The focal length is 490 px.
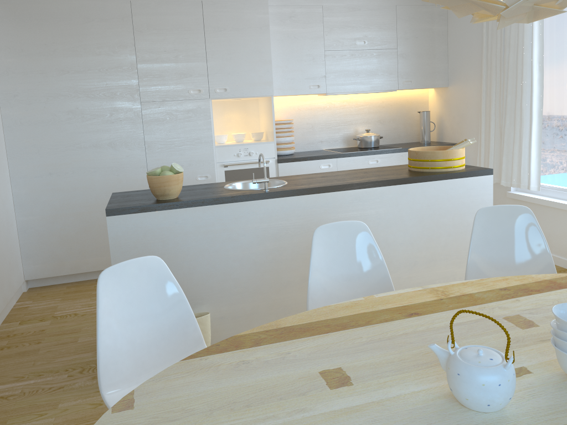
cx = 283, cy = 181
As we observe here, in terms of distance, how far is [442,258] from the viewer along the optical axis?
3181 mm

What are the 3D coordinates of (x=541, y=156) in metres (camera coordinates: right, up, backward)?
(2.24, 0.21, -4.25)

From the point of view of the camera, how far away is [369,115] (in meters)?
5.50

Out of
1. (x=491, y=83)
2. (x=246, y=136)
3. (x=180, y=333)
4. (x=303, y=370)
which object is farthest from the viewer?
(x=246, y=136)

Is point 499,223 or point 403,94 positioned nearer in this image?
point 499,223

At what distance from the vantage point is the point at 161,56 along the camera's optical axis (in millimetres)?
4268

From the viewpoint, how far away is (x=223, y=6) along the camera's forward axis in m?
4.35

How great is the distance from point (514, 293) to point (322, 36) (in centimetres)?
364

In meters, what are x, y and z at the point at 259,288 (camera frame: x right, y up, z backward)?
(-0.14, -0.62, -2.86)

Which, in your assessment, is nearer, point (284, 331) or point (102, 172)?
point (284, 331)

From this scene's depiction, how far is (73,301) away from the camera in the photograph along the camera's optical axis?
3910mm

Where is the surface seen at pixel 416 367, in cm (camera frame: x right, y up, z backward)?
(35, -48, -128)

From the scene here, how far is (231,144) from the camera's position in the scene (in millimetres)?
4621

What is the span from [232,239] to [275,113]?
2.65m

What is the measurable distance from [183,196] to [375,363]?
5.88ft

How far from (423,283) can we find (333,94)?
263 centimetres

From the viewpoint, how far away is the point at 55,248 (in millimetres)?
4223

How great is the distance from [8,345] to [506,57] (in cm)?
445

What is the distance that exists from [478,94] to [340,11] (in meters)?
1.60

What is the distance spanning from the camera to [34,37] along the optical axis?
3980 mm

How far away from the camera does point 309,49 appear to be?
4821 mm

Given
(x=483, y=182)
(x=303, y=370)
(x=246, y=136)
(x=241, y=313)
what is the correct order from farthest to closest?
1. (x=246, y=136)
2. (x=483, y=182)
3. (x=241, y=313)
4. (x=303, y=370)

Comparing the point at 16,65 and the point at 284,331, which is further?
the point at 16,65
